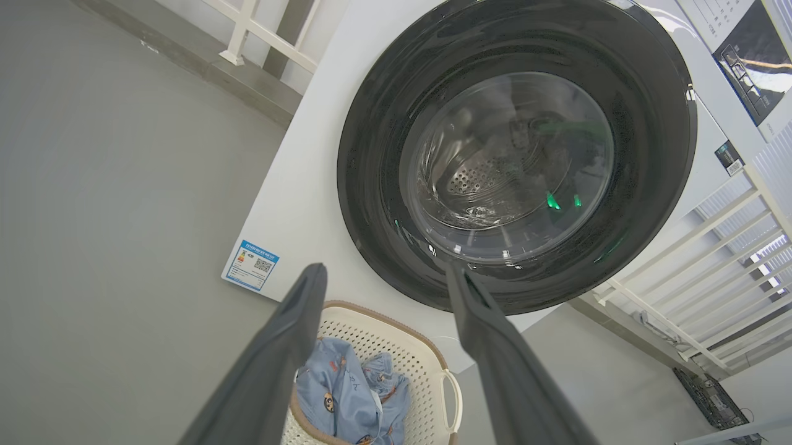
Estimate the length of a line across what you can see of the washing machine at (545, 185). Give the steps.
Physical size ~ 67.8 cm
Edge pixels: (262, 185), (719, 185)
Size in pixels = 719 - 262 = 457 px
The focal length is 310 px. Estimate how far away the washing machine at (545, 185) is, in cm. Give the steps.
Distance from the camera = focal length * physical size / size in pixels = 310 * 67.8 / 457 = 46.0 cm
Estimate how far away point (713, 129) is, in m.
0.39
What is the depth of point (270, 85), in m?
1.13
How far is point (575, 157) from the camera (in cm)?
44.2
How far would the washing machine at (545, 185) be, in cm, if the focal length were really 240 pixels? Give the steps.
Distance from the camera = focal length * physical size / size in pixels = 240 * 67.8 / 457 = 35.6 cm
